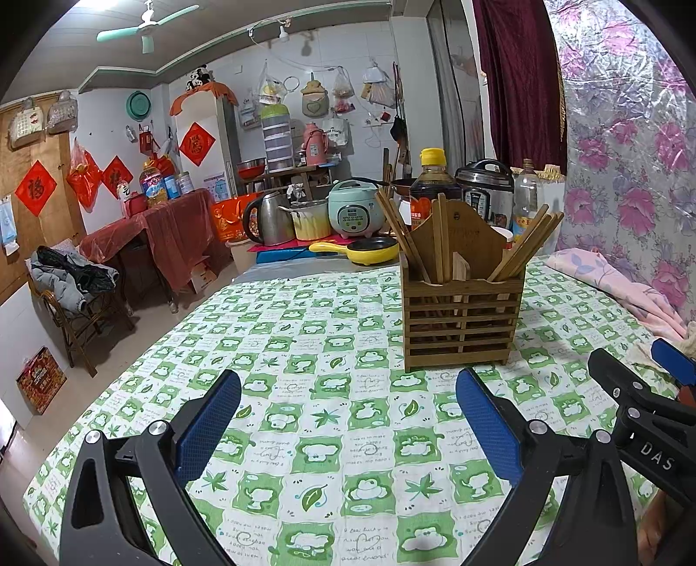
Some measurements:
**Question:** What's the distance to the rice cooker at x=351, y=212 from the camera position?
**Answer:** The estimated depth of the rice cooker at x=351, y=212 from the camera is 36.4 in.

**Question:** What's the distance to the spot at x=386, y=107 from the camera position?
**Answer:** The estimated depth of the spot at x=386, y=107 from the camera is 76.5 in.

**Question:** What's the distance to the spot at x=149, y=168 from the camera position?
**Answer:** The estimated depth of the spot at x=149, y=168 from the camera is 50.8 in.

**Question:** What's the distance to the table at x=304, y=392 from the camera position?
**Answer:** The estimated depth of the table at x=304, y=392 from the camera is 11.9 in.

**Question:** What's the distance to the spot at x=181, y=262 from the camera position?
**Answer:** The estimated depth of the spot at x=181, y=262 from the camera is 62.4 in.

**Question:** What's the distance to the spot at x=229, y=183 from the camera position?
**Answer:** The estimated depth of the spot at x=229, y=183 from the camera is 82.6 in.

